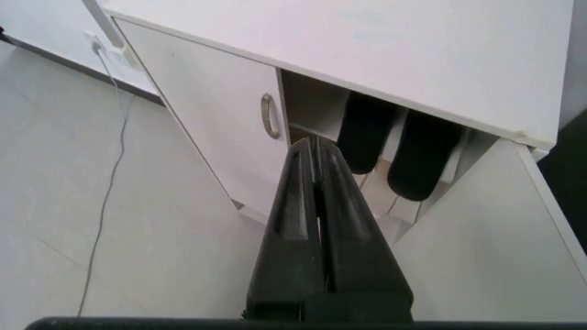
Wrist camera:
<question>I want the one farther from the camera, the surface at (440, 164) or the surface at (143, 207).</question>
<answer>The surface at (143, 207).</answer>
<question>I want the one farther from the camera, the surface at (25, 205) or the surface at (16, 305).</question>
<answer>The surface at (25, 205).</answer>
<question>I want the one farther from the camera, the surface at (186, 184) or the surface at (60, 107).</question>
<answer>The surface at (60, 107).</answer>
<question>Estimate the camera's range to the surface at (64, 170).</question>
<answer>141 centimeters.</answer>
